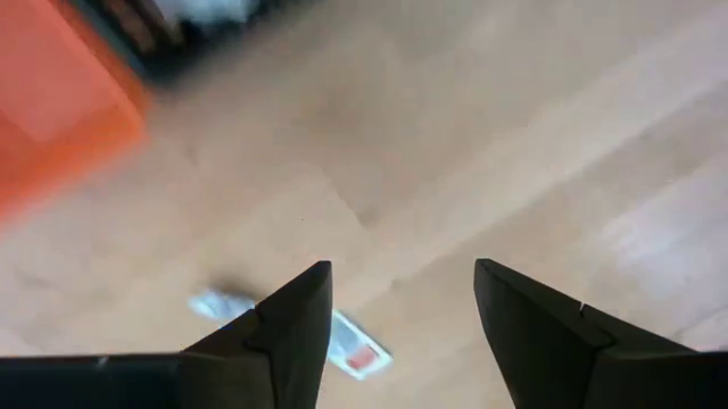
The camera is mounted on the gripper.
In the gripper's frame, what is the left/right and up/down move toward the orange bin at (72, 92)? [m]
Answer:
left 0.110, up 0.050
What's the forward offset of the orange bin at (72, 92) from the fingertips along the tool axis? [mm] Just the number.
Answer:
32
